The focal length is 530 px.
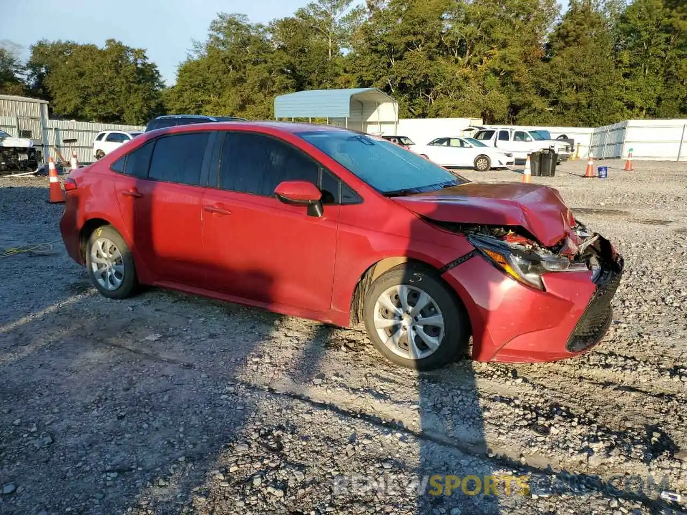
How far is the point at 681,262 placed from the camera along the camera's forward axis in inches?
247

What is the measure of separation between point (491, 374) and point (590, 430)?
74 centimetres

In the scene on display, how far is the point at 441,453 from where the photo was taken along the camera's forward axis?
8.63 feet

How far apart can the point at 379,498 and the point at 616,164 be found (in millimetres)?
29161

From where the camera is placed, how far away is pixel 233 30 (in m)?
55.6

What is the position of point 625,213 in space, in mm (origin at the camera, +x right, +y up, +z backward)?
(5451, 857, -10219)

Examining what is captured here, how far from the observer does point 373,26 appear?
47594mm

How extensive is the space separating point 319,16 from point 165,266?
179 feet

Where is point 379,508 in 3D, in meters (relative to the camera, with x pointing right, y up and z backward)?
(0.15, -1.07, -2.25)

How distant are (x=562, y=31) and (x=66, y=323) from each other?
53136 mm

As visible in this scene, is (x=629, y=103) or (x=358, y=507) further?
(x=629, y=103)

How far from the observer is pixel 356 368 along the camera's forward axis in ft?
11.7

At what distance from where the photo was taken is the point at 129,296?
487 cm

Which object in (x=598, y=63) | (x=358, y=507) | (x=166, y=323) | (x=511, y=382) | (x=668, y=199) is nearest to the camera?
(x=358, y=507)

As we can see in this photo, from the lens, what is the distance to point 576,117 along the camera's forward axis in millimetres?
45406

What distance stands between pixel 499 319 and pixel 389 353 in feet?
2.64

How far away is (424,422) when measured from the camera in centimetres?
290

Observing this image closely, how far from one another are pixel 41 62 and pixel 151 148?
72.2 metres

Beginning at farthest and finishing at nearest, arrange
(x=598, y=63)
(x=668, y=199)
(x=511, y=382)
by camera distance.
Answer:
(x=598, y=63) > (x=668, y=199) > (x=511, y=382)

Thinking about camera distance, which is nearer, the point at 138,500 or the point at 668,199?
the point at 138,500

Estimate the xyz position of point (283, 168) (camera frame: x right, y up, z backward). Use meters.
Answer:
(-0.44, 0.66, -3.92)

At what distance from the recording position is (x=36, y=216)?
9.70 metres
